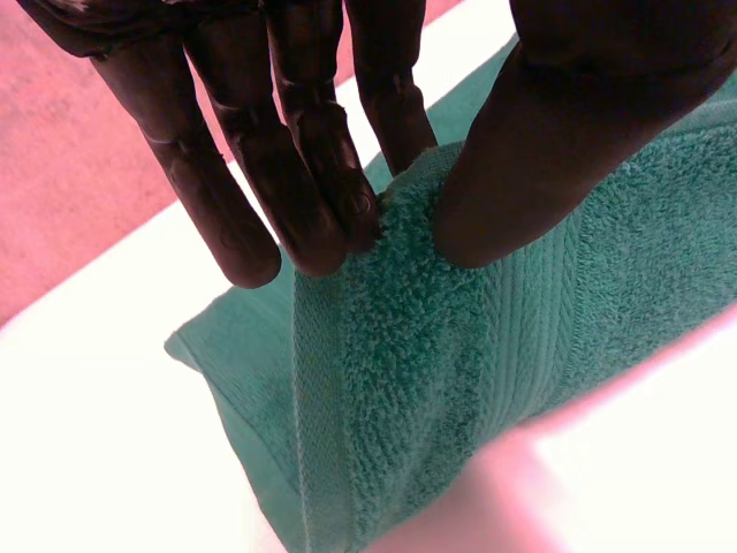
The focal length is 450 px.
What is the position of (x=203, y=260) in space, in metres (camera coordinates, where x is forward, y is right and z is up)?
(0.479, -0.176, 0.021)

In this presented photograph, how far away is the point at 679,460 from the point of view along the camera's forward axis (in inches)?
8.43

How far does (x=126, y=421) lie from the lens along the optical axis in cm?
34.6

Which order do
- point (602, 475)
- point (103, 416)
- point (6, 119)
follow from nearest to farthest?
point (602, 475)
point (103, 416)
point (6, 119)

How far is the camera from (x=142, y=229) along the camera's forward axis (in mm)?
628

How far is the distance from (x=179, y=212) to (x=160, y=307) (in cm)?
21.4

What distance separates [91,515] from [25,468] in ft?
0.341

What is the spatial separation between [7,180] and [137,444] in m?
0.428

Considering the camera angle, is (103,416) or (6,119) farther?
(6,119)

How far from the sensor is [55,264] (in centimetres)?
61.0

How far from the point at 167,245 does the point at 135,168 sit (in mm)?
146

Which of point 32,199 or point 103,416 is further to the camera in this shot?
point 32,199

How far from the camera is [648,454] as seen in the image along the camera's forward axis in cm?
21.9

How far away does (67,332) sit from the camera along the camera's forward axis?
499 millimetres

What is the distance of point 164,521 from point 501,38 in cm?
62.2

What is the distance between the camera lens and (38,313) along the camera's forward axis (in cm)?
57.6

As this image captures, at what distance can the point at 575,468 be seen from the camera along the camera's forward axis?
0.224 metres

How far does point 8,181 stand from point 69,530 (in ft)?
1.480

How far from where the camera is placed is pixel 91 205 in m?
0.602

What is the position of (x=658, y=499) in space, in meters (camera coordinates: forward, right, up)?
(0.206, 0.133, -0.101)

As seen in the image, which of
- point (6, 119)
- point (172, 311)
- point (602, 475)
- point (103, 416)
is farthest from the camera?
point (6, 119)

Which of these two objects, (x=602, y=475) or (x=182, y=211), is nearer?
(x=602, y=475)

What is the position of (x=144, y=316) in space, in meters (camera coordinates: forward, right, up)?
(0.445, -0.222, -0.036)
